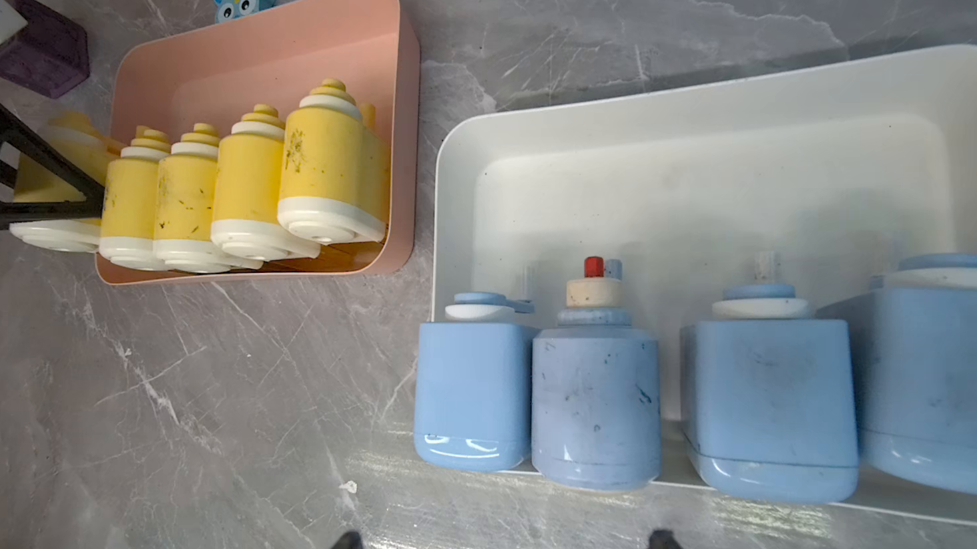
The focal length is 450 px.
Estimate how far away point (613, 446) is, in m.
0.17
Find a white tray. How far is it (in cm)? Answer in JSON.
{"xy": [854, 164], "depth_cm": 23.4}
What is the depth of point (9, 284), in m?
0.46
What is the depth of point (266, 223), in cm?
25.6
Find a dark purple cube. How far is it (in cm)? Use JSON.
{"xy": [42, 58], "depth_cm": 42.1}
